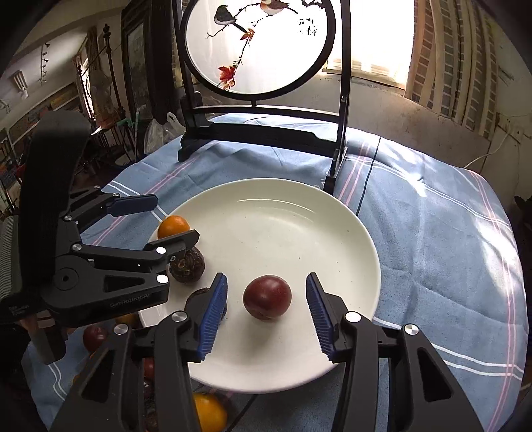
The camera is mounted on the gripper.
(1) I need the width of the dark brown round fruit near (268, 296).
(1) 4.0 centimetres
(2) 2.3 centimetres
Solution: (1)
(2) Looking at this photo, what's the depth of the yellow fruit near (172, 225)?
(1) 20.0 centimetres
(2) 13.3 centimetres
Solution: (1)
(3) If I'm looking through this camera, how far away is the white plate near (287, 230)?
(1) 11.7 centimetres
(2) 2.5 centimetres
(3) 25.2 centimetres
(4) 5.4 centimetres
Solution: (3)
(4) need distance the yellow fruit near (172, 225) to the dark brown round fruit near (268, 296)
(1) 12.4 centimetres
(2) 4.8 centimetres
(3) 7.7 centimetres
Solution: (1)
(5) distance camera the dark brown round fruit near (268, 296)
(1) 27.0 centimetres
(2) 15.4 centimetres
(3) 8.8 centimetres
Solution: (2)
